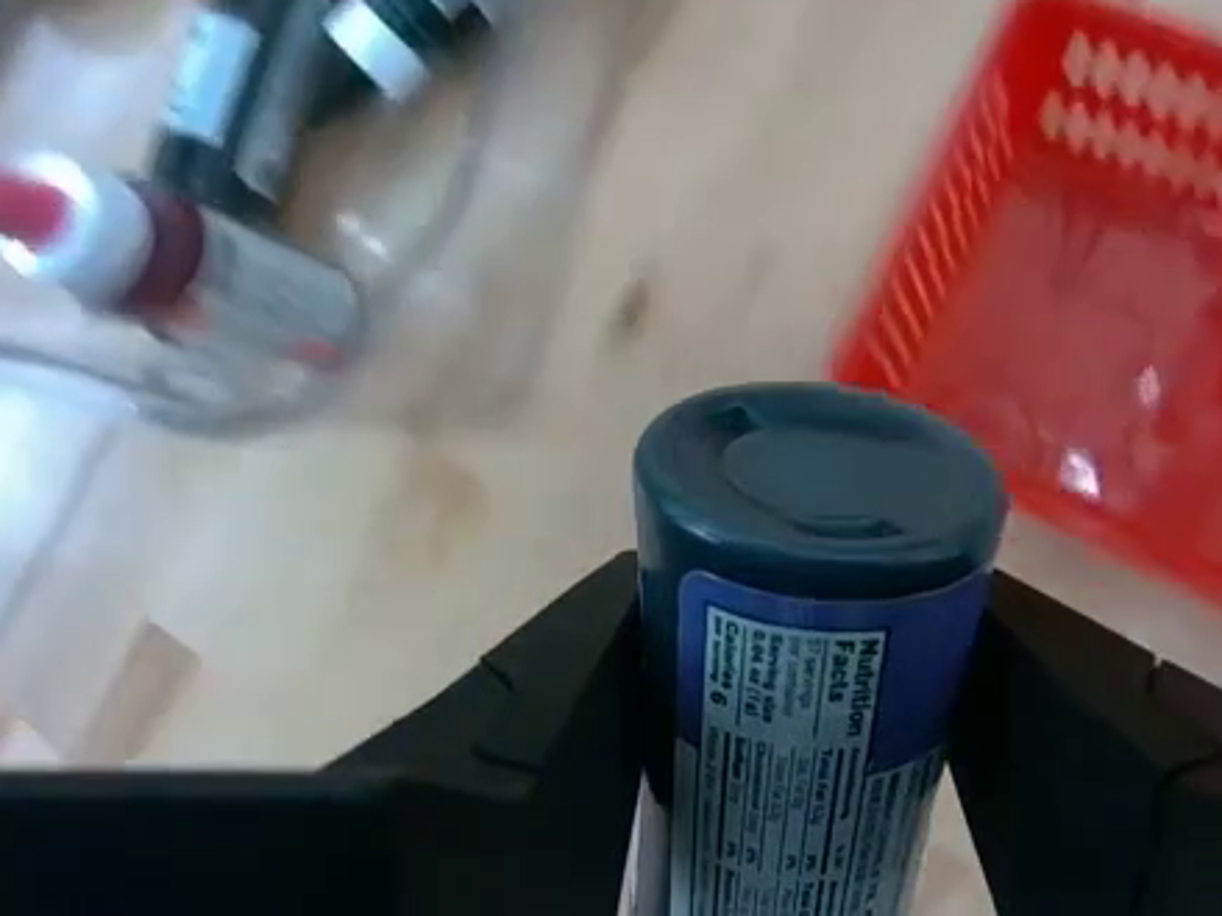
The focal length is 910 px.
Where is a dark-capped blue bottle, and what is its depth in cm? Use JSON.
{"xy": [808, 644], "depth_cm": 7.2}
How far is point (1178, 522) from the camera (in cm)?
23.7
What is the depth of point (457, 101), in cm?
27.6
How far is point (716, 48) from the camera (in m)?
0.275
